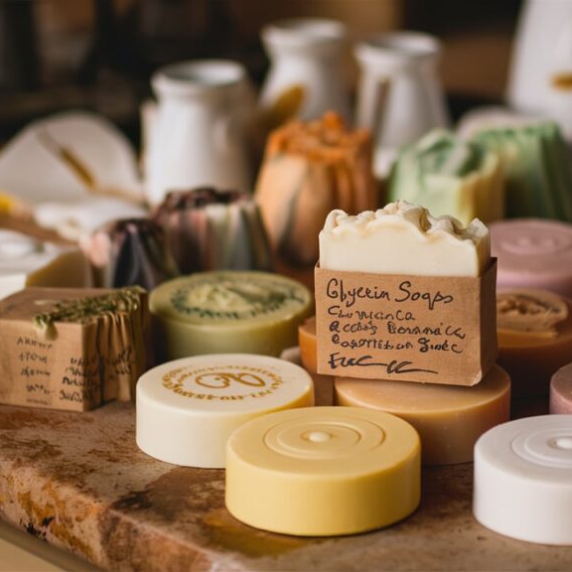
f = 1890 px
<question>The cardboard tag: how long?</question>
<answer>around 74 millimeters</answer>
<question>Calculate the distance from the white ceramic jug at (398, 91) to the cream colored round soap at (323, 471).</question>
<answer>around 470 millimeters</answer>
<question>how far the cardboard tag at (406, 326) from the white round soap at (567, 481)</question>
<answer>around 105 millimeters</answer>
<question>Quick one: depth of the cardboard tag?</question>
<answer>around 785 millimeters</answer>
